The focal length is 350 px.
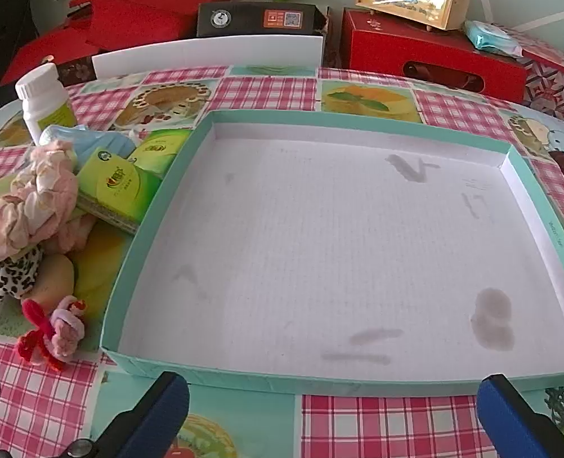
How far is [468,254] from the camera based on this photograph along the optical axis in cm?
21.7

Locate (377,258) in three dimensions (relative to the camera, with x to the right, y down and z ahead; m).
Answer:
(0.061, 0.019, 0.216)

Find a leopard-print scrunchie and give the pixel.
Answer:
(11, 279)

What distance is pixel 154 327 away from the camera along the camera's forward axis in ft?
0.613

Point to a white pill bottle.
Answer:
[42, 102]

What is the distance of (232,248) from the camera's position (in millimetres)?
225

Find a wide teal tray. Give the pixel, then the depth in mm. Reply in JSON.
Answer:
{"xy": [144, 248], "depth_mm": 206}

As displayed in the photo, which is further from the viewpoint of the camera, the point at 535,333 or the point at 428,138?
the point at 428,138

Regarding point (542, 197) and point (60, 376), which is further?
point (542, 197)

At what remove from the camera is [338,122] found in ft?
0.972

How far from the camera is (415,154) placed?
0.300 m

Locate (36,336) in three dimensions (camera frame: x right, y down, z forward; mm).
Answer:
(-153, 57, 165)

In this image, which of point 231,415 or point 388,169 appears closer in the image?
point 231,415

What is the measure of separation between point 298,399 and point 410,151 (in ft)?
0.788

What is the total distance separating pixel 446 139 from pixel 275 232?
0.610 ft

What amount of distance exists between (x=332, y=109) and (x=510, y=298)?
0.865 ft

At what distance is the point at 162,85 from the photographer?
422 millimetres

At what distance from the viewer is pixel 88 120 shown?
0.384 metres

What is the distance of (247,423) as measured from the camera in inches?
5.89

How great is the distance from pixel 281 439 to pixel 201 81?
41.6cm
